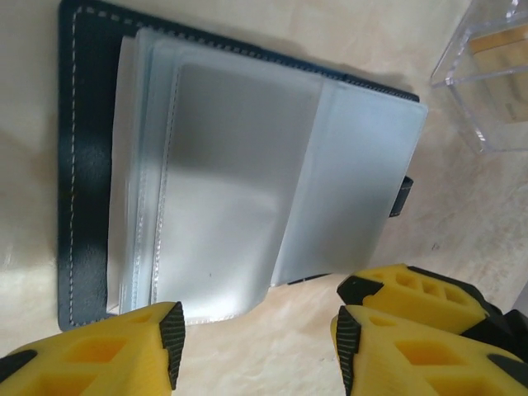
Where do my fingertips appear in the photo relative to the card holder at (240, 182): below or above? Below.
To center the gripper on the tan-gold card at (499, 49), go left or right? Right.
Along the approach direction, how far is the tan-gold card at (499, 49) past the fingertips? 11.9 centimetres.
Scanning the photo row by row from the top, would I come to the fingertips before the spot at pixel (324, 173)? No.
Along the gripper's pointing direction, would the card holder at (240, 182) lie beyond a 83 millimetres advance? No.
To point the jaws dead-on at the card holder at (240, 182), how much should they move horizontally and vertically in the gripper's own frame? Left: 0.7 centimetres, up: 2.7 centimetres.
